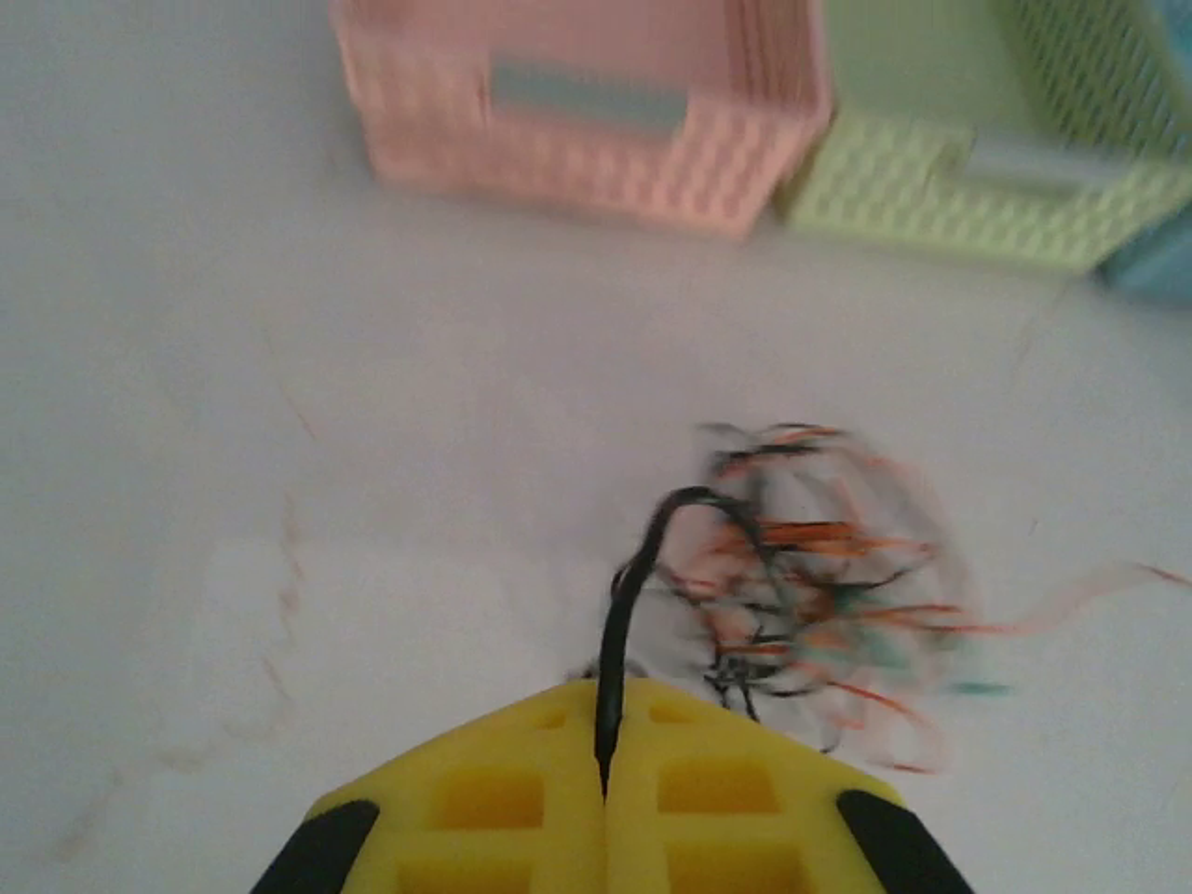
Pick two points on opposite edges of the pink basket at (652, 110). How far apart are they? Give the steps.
Real span ≈ 19.9 cm
Edge pixels: (362, 118), (827, 118)
Span in the image = 827 - 362 = 465 px
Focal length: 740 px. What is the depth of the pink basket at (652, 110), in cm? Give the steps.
Depth = focal length × real span / span in the image = 740 × 19.9 / 465 = 31.7 cm
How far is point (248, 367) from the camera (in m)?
0.30
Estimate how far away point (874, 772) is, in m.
0.27
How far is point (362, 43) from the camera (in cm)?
27.8
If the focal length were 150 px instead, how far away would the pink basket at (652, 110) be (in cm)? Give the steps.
Depth = focal length × real span / span in the image = 150 × 19.9 / 465 = 6.4 cm
